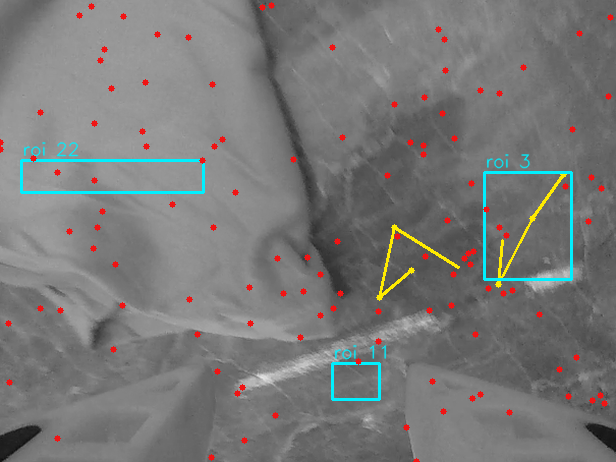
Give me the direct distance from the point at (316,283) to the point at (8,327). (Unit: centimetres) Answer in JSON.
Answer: {"value_cm": 15.0}
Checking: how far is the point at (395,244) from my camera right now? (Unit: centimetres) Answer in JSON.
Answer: {"value_cm": 12.9}
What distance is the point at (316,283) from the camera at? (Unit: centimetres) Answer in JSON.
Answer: {"value_cm": 13.7}
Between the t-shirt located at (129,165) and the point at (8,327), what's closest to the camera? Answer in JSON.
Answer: {"value": "t-shirt located at (129,165)"}
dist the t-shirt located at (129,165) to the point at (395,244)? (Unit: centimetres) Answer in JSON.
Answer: {"value_cm": 9.9}
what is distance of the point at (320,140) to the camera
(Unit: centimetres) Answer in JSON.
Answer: {"value_cm": 12.7}
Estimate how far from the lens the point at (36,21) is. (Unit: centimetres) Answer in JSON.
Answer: {"value_cm": 14.1}
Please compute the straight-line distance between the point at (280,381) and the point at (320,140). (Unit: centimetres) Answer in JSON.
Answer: {"value_cm": 9.1}
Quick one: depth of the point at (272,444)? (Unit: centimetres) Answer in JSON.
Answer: {"value_cm": 16.0}
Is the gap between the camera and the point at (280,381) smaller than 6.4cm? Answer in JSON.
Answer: {"value": false}
